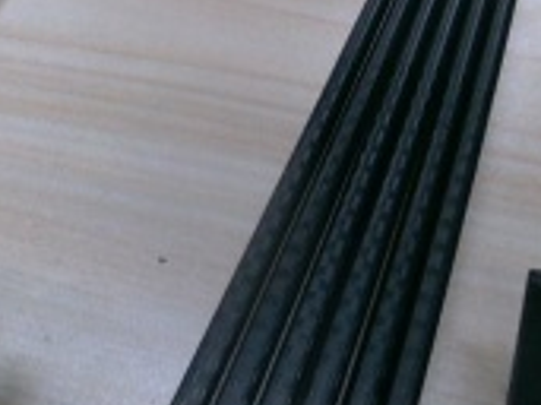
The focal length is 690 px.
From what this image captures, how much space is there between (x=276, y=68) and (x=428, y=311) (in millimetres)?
58

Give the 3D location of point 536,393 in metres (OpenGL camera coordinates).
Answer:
(0.032, -0.023, -0.086)

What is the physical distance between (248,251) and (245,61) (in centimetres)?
4.5

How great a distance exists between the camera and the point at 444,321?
0.112m

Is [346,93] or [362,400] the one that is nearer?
[362,400]

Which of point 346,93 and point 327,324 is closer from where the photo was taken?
point 327,324

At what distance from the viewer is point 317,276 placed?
0.110 metres

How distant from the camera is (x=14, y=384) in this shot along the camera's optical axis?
9.9cm

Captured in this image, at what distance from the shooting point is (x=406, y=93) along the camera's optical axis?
5.30 inches

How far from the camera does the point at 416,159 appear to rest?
12.6cm

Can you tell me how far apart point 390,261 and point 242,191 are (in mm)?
28

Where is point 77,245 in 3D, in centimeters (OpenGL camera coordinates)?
(-3.3, -0.7, -11.3)

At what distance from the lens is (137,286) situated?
110 millimetres

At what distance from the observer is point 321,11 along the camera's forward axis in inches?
5.91

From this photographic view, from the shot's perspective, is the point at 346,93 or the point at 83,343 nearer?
the point at 83,343

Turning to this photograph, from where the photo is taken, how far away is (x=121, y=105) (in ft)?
0.429

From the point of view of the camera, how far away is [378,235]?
11.5cm

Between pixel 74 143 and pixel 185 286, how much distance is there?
0.118 feet

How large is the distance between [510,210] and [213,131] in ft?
0.178

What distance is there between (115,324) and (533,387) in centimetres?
6.0

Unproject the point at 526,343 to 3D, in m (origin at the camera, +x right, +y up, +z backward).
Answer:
(0.031, -0.018, -0.088)
